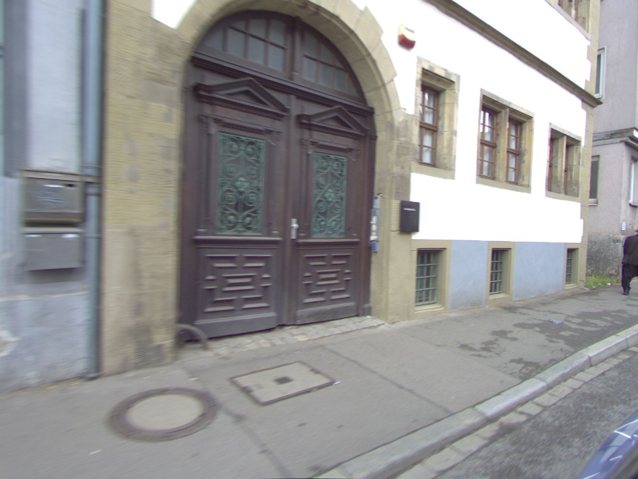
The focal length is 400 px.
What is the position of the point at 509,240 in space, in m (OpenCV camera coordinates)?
(3.63, 0.01, 7.63)

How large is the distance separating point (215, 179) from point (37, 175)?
1624 mm

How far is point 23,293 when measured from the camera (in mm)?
2955

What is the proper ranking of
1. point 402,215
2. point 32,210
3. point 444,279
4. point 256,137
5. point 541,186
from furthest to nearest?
1. point 541,186
2. point 444,279
3. point 402,215
4. point 256,137
5. point 32,210

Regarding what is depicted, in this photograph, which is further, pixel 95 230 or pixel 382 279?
pixel 382 279

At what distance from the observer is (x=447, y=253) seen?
6391 millimetres

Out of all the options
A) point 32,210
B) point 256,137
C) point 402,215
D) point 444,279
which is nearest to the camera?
point 32,210

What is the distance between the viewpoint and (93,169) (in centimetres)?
317

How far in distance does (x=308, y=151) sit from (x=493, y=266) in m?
4.30

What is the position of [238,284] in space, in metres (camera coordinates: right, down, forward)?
(-0.88, 0.47, 4.34)

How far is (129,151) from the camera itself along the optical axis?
3314 millimetres

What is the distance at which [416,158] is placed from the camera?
227 inches

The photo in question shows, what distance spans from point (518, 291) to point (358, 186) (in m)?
4.53

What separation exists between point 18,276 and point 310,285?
3.03 metres

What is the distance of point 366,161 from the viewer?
5.57m

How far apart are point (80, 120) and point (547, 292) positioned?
9.11m

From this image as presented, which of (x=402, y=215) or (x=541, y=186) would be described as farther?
(x=541, y=186)

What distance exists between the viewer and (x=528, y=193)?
26.3 feet

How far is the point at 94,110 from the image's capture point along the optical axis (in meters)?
3.16

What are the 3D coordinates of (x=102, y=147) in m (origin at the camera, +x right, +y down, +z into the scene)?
(-1.83, -0.75, 3.29)

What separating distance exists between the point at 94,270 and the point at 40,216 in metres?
0.56

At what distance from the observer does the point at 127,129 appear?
10.8 feet

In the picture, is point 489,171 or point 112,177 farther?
point 489,171
